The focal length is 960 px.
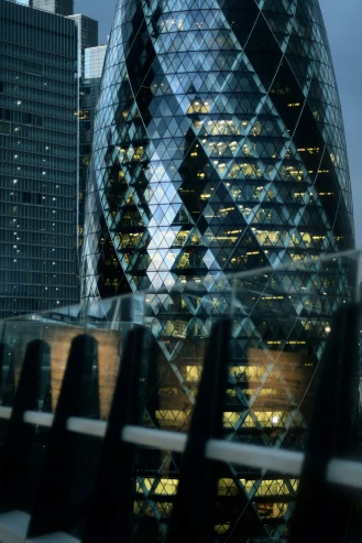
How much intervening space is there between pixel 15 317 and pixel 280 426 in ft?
18.0

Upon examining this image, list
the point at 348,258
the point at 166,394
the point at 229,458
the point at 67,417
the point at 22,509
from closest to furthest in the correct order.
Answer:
the point at 348,258 → the point at 229,458 → the point at 166,394 → the point at 67,417 → the point at 22,509

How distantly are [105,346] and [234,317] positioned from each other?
1.89m

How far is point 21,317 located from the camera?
880cm

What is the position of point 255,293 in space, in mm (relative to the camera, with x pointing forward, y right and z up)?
(4610, 356, -105)

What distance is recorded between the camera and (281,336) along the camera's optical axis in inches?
172

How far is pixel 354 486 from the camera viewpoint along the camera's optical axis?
3465mm

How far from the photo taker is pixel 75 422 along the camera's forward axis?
21.7ft

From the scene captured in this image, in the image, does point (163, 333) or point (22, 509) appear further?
point (22, 509)

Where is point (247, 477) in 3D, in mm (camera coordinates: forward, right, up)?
(4679, 318, -992)

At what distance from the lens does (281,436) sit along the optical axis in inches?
165

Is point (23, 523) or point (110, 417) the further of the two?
point (23, 523)

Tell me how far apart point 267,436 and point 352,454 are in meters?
0.79

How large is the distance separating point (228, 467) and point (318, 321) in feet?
4.07

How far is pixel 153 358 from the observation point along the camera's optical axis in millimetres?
5662

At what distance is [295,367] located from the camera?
4186 mm

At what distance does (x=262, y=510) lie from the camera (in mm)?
4570

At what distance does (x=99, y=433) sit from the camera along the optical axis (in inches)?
240

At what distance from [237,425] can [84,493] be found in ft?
7.40

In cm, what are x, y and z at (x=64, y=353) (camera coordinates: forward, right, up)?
(722, -88, -61)

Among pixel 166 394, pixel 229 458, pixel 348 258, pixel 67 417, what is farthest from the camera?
pixel 67 417

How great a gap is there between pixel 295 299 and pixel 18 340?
16.4 feet

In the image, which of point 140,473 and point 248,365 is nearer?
point 248,365
